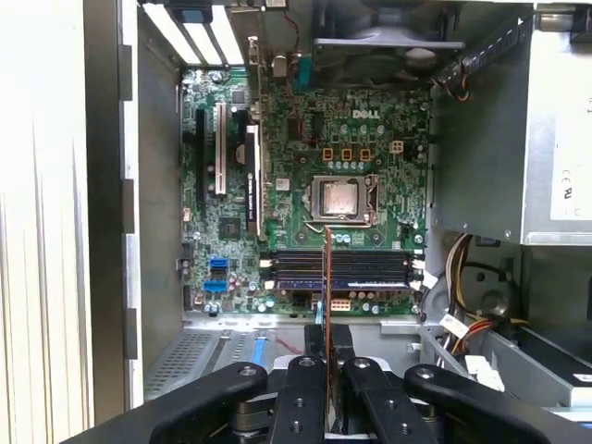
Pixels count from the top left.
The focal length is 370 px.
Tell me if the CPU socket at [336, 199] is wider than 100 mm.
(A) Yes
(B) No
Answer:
(B)
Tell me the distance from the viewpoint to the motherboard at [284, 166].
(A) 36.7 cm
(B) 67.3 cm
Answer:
(A)
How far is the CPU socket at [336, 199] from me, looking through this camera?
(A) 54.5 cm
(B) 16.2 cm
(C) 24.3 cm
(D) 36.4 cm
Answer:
(D)
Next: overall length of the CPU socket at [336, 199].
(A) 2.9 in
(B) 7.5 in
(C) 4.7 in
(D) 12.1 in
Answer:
(A)
